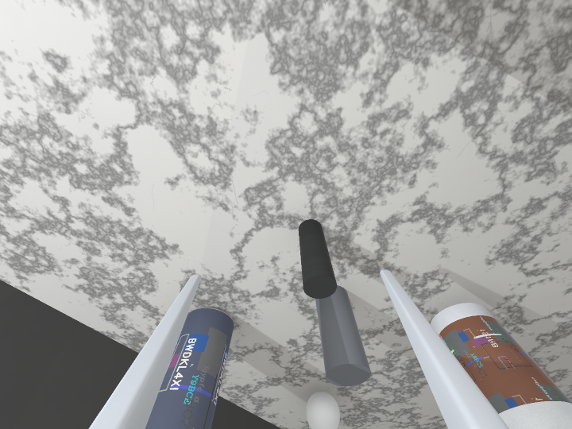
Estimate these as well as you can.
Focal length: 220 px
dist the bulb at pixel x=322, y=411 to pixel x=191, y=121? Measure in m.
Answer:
Around 0.378 metres.
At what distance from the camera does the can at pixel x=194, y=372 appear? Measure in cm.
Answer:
Around 17.8 centimetres.
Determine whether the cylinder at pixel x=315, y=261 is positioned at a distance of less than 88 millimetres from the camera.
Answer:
No.
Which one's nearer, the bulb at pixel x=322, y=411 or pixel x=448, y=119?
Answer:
Pixel x=448, y=119.
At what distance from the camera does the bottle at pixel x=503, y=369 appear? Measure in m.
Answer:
Around 0.179 metres.
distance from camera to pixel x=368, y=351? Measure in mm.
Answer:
Around 277 millimetres.
